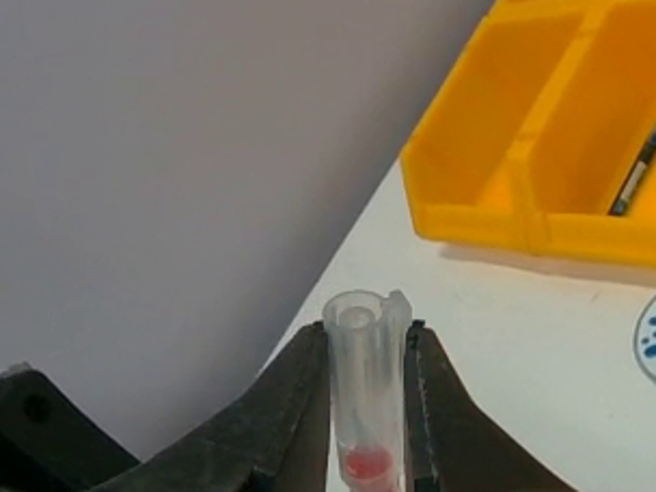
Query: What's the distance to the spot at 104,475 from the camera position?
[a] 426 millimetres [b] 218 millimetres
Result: [b] 218 millimetres
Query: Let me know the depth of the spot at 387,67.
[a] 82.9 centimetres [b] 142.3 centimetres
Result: [a] 82.9 centimetres
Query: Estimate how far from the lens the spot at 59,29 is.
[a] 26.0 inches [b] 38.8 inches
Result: [a] 26.0 inches
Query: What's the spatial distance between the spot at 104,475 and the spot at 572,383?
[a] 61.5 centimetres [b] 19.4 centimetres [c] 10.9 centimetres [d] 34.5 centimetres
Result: [d] 34.5 centimetres
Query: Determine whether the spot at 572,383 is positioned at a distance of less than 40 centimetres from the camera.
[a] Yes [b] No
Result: [b] No
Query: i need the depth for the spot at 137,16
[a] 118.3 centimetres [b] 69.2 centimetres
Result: [b] 69.2 centimetres
